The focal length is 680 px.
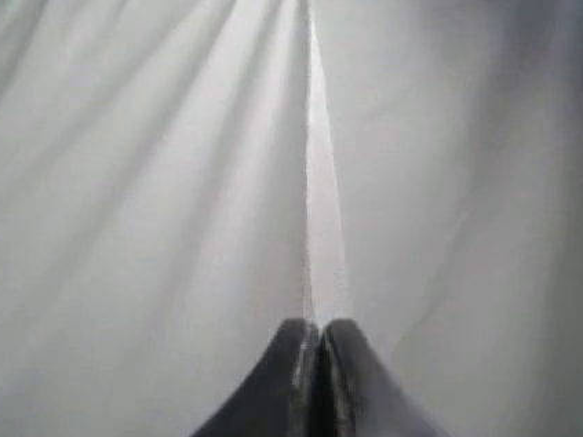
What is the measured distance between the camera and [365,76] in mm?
877

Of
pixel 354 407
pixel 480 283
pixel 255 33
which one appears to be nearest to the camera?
pixel 354 407

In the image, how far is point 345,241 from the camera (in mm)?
903

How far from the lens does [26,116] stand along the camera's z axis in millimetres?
837

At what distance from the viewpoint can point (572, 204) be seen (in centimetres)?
91.8

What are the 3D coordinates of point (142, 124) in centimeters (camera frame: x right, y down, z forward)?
(-18.3, -11.5, 84.1)

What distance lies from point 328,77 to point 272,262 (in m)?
0.249

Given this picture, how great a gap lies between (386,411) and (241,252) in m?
0.791

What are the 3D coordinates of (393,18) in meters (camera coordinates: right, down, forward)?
(0.132, -0.259, 0.878)

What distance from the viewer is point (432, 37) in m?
0.888

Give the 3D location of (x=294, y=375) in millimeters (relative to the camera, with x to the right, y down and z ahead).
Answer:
(0, 22, 94)

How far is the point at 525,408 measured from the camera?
3.002ft

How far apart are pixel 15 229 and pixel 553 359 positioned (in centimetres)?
71.7

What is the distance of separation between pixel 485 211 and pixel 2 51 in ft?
2.120

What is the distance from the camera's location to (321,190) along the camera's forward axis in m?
0.875

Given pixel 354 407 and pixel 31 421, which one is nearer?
pixel 354 407

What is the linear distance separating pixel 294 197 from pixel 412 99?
205mm

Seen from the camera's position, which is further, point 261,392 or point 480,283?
point 480,283

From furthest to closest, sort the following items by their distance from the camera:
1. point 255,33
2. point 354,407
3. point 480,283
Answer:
1. point 480,283
2. point 255,33
3. point 354,407

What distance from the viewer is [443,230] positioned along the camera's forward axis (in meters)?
0.913

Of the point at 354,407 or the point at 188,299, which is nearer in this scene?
the point at 354,407

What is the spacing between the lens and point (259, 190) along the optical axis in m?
0.863

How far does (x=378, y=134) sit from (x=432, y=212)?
0.129m
